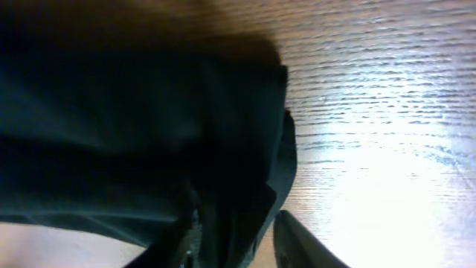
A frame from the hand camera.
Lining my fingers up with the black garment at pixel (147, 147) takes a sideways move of 4.3 cm to the left.
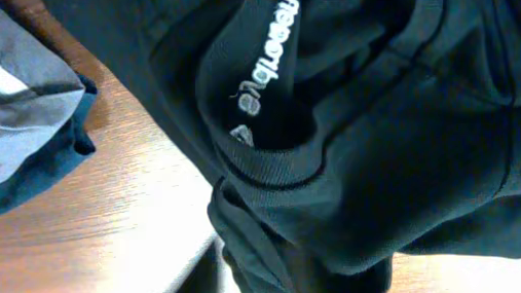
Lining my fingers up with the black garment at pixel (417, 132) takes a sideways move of 6.8 cm to the right.
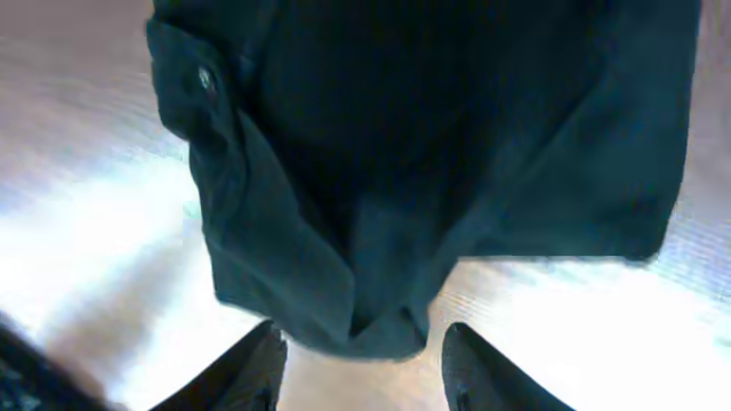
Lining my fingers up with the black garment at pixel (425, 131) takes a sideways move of 2.8 cm to the right.
